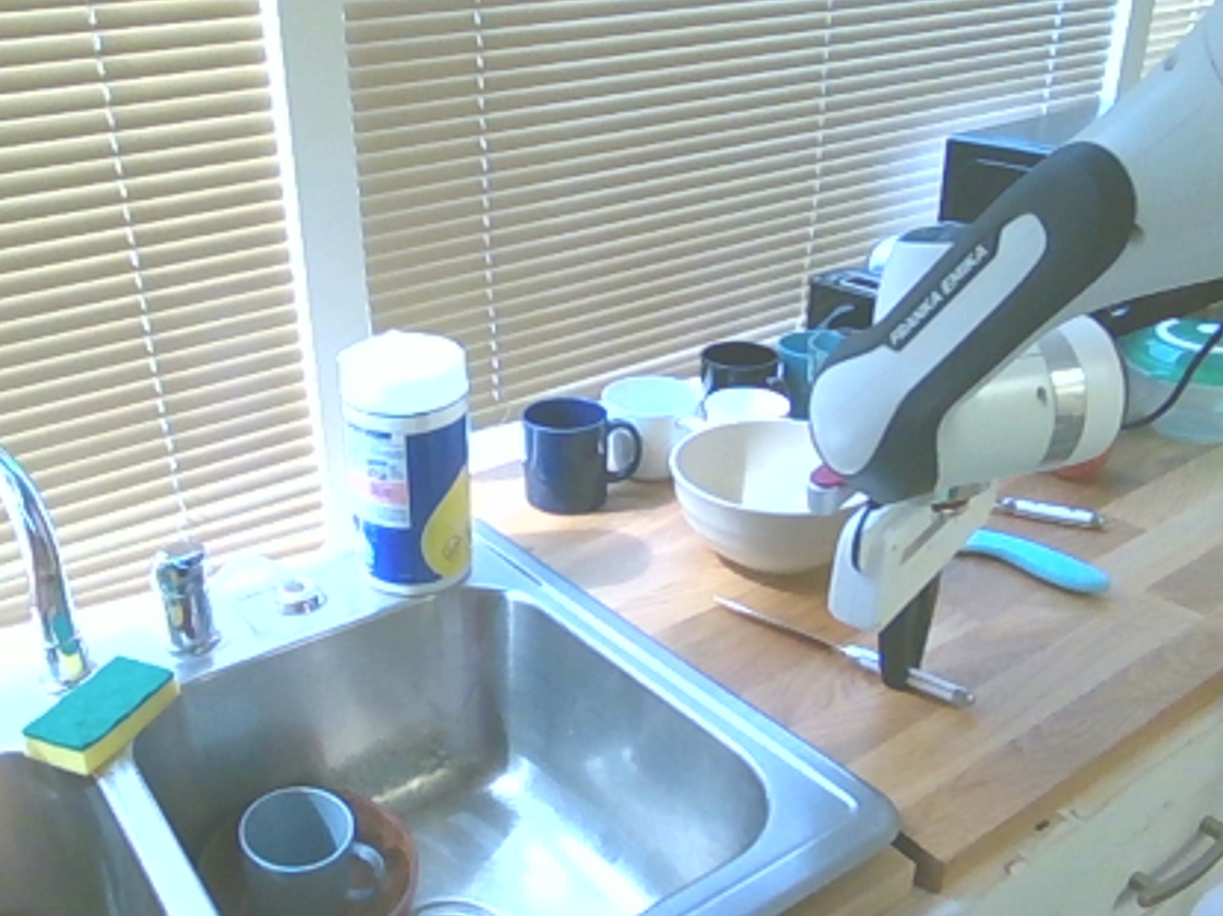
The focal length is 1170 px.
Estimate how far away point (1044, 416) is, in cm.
64.6
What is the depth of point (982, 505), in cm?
86.9
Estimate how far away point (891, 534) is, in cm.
75.4
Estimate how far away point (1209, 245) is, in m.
0.49
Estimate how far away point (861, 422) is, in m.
0.65
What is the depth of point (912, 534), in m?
0.78
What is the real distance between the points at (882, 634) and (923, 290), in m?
0.35
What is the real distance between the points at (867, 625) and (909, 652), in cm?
10.8
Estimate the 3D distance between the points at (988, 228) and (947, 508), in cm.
29.3
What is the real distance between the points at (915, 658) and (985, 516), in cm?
11.9
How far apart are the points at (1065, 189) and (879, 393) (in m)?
0.15
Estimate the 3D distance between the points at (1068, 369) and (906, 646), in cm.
27.8
